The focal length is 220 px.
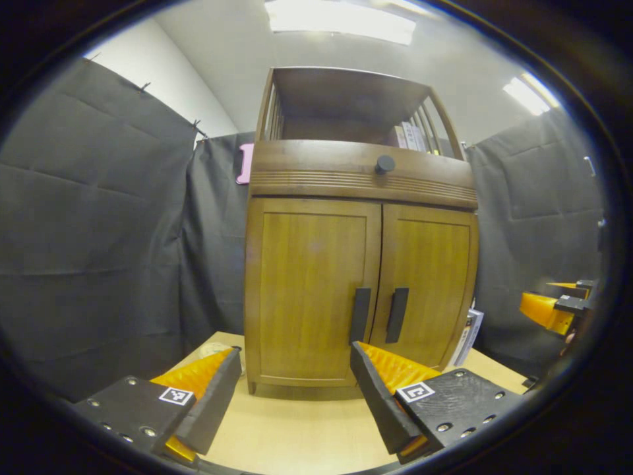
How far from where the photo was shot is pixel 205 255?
1.23m

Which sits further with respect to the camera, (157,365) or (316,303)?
(157,365)

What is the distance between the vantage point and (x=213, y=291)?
1183mm

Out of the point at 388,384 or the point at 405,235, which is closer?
the point at 388,384

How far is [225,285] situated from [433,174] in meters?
1.26

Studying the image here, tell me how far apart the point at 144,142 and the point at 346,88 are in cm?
125.6

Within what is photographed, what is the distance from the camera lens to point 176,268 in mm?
1139

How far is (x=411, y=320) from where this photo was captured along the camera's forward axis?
18.03 inches

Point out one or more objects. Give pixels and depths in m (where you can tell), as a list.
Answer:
- round black knob [385,164]: 0.468 m
- brown wooden shoe cabinet [360,290]: 0.446 m
- table [294,435]

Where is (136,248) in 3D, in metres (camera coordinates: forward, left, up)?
(0.879, 1.014, -0.066)

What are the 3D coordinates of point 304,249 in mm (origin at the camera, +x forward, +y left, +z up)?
(474, 27, -30)

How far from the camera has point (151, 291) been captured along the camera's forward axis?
93.4 centimetres

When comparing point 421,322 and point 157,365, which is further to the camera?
point 157,365

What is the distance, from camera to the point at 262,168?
1.623 feet

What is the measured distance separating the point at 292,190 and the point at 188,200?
3.926 ft

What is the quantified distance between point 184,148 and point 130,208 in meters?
0.81

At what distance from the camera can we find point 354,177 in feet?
1.63

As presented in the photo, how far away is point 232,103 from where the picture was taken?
2216 millimetres
